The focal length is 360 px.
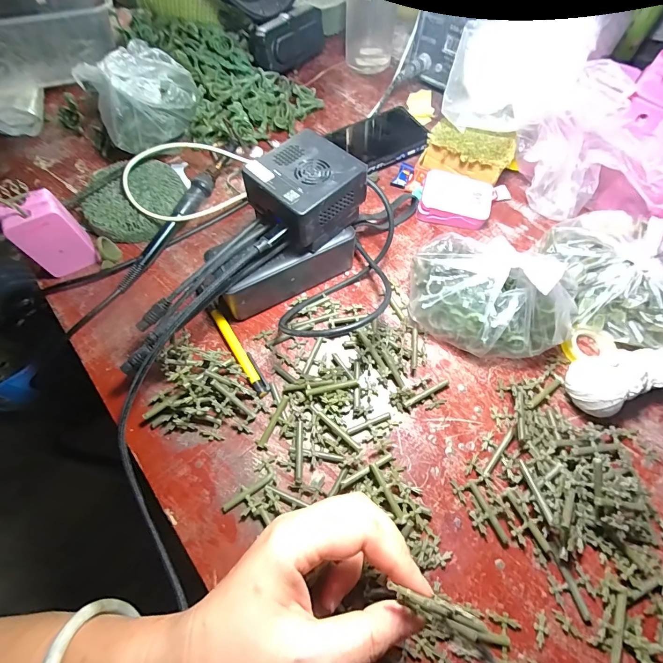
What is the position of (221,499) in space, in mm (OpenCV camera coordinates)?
(-84, 128, 272)

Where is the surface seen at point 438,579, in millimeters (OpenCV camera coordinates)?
(73, 171, 247)

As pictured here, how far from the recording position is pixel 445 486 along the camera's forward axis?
10.82 inches

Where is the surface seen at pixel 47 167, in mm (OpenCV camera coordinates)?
(-361, -208, 456)

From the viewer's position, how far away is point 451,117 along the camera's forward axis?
39.2 cm

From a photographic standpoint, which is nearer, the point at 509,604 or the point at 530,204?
the point at 509,604

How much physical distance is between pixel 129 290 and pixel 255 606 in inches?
12.17

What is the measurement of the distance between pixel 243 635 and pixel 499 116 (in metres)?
0.477

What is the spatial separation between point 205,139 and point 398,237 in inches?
10.80

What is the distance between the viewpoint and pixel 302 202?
0.898 ft

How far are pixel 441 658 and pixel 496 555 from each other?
7.3cm

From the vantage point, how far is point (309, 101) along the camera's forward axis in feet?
1.541

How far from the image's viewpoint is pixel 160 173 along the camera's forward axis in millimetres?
407

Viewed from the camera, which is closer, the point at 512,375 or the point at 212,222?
the point at 512,375

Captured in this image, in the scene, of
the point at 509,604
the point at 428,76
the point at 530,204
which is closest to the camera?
the point at 509,604

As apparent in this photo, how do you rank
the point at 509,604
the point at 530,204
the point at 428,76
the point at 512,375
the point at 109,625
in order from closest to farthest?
1. the point at 109,625
2. the point at 509,604
3. the point at 512,375
4. the point at 530,204
5. the point at 428,76

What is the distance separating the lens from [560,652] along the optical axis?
230mm

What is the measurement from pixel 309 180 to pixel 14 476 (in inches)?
49.05

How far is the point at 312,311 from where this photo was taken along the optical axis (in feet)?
1.118

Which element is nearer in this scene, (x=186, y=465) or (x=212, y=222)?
(x=186, y=465)

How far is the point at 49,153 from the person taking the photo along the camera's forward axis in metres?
0.468

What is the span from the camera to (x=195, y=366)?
0.295 meters

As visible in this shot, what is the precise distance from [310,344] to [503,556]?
0.219 metres
